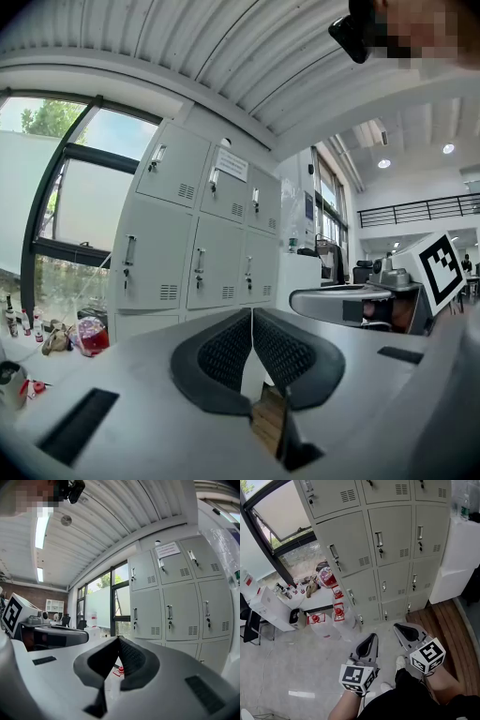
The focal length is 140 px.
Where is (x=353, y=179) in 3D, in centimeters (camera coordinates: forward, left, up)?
(467.4, -475.8, 257.1)

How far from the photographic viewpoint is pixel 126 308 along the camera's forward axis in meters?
0.42

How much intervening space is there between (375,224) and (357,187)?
1827 mm

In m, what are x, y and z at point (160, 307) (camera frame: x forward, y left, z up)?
(0.505, 0.321, -0.269)

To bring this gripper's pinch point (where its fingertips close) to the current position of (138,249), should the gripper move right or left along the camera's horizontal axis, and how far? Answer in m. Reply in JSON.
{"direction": "left", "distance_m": 0.393}

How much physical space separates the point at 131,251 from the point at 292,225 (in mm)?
1059

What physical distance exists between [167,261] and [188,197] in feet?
0.99

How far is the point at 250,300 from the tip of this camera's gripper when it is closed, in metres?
0.73

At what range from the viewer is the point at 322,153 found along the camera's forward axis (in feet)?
12.28

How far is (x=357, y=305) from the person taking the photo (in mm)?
100

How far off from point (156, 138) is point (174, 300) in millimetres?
740

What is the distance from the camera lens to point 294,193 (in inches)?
48.71

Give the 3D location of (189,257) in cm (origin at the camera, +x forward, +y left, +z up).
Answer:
(60.7, 22.1, -7.6)

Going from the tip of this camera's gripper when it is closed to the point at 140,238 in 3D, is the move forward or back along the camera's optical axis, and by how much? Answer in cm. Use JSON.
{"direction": "forward", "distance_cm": 36.8}

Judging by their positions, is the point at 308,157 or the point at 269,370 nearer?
the point at 269,370

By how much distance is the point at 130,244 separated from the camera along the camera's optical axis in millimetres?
452

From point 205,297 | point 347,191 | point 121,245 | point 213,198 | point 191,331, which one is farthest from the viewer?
point 347,191

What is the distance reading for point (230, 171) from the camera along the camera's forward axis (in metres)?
0.77

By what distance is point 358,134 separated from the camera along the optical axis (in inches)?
115.57

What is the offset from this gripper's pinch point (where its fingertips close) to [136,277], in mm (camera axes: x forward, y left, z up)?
(345, 397, -82)

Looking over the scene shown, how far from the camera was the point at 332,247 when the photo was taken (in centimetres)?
222.0

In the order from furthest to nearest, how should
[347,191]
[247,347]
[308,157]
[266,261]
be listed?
[347,191] > [308,157] > [266,261] > [247,347]

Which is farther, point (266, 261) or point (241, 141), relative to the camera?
point (241, 141)

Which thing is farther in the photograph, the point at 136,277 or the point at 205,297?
the point at 205,297

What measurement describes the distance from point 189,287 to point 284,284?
61.8 centimetres

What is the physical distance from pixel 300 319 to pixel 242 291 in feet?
2.34

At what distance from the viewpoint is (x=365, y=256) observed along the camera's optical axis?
4.61 meters
